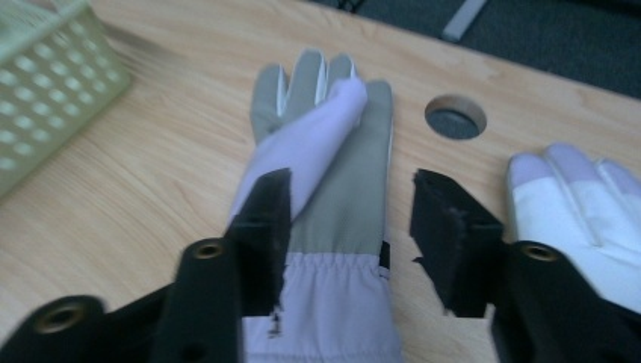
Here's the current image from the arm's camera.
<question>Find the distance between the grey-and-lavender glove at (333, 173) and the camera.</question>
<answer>~219 mm</answer>
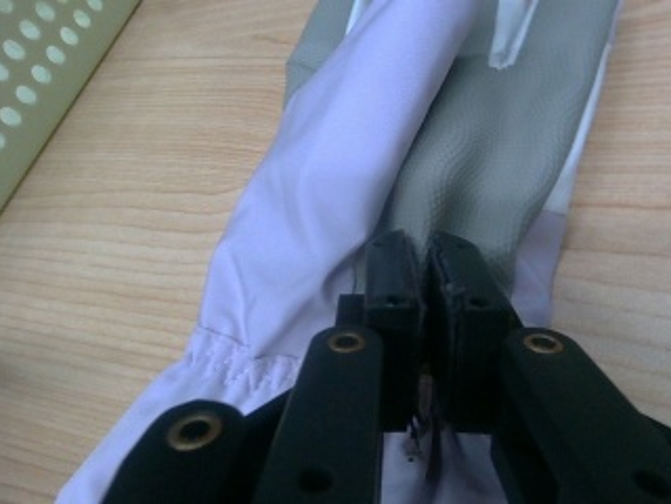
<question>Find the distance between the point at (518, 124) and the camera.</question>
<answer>~128 mm</answer>
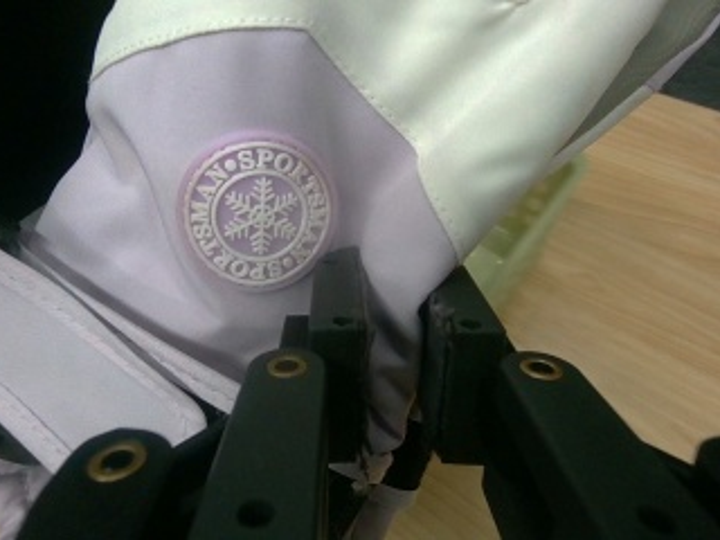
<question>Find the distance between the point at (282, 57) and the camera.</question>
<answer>~76 mm</answer>
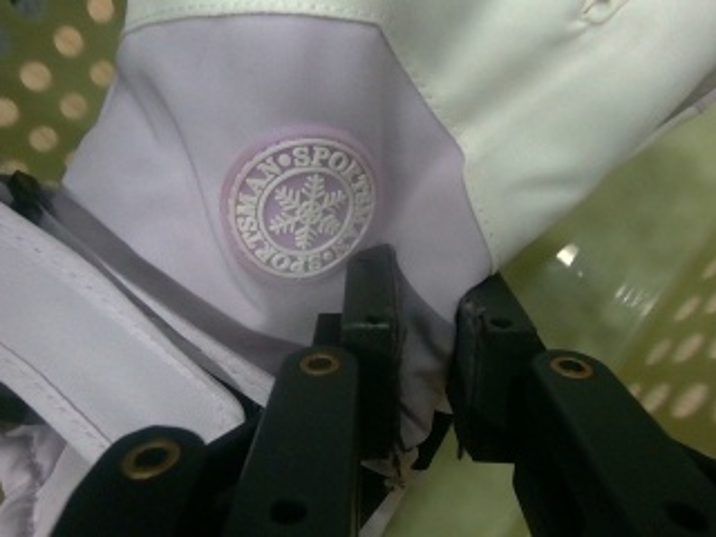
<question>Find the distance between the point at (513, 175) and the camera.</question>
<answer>~84 mm</answer>
